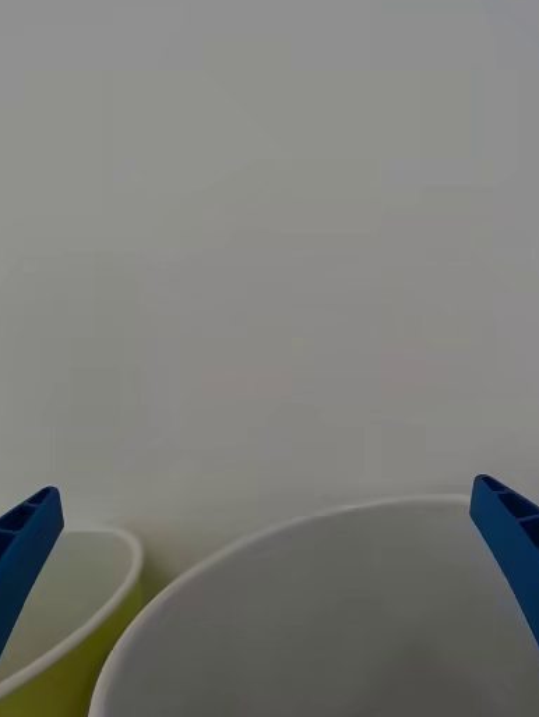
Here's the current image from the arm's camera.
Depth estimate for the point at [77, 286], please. 14.0 in
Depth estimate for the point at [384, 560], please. 12.1 in
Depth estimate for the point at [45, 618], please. 14.9 in
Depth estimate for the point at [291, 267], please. 12.1 in
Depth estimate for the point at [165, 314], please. 13.3 in
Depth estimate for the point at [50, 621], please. 14.8 in
